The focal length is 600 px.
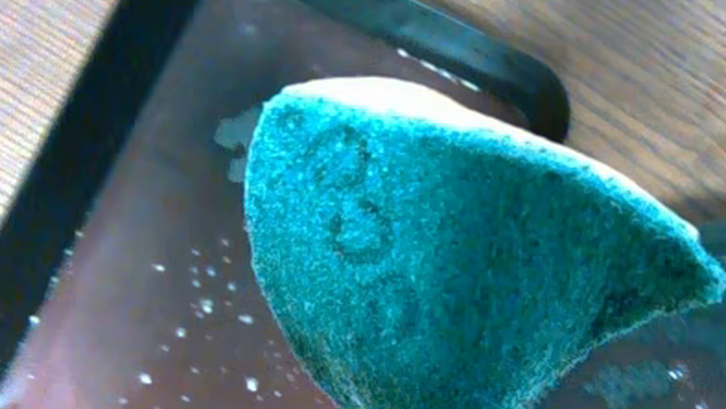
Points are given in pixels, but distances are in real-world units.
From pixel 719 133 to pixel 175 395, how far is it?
0.940 ft

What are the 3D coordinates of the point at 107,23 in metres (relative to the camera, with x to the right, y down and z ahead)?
(-0.101, -0.072, 0.259)

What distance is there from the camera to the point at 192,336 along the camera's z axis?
281 millimetres

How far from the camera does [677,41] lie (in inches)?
11.17

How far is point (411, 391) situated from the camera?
70 millimetres

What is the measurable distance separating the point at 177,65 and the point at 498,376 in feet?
0.866

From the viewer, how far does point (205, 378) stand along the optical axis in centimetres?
27.8

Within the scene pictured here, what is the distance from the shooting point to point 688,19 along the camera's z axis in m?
0.285

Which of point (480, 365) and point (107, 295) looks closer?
point (480, 365)

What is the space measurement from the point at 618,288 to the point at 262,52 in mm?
253

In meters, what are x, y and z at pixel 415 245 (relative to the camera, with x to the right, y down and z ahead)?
(0.006, 0.005, 0.069)

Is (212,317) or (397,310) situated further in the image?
(212,317)

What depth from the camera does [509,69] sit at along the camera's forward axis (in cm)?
26.1

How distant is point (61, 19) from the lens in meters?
0.304

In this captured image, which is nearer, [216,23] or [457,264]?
[457,264]

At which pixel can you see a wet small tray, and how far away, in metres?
(126, 93), 0.283 metres

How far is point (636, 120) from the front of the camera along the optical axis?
11.03 inches

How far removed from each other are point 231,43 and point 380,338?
251mm

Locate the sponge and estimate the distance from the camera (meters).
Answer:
(430, 268), 0.068 meters
